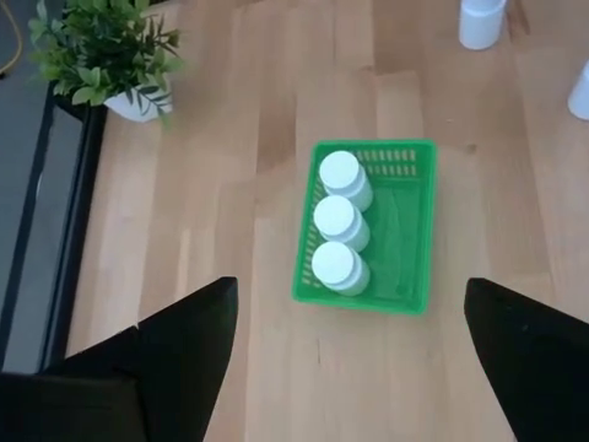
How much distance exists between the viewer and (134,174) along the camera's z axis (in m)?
0.531

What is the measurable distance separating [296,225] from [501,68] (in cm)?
26.8

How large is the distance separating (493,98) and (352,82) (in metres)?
0.153

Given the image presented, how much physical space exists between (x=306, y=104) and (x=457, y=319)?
0.289 meters

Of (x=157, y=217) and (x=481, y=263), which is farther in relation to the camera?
(x=157, y=217)

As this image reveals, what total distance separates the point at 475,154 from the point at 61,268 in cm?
50.1

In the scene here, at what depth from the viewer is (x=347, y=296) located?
1.199ft

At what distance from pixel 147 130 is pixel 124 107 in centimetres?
5.4

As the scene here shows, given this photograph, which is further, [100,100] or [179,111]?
[179,111]

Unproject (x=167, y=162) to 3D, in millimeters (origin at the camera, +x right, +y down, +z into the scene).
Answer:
(-165, -76, 518)

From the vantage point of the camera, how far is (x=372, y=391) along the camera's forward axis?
14.01 inches

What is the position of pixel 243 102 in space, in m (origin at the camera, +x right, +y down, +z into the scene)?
(-0.064, -0.150, 0.505)

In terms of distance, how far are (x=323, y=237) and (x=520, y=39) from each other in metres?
0.298

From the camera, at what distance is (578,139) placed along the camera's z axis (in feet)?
1.180

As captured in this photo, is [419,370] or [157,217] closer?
[419,370]

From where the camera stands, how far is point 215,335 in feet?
0.293

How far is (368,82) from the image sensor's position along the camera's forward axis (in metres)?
0.452

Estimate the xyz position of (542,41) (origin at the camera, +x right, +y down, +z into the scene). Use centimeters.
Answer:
(25.4, -18.4, 39.9)

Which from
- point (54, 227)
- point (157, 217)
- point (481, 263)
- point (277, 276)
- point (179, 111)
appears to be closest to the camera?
point (481, 263)

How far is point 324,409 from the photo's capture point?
0.365m

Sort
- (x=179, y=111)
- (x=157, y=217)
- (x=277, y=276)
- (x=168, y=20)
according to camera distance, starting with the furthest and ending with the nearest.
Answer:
(x=168, y=20)
(x=179, y=111)
(x=157, y=217)
(x=277, y=276)

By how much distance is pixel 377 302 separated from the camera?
0.344 m

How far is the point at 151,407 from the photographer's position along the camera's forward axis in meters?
0.063
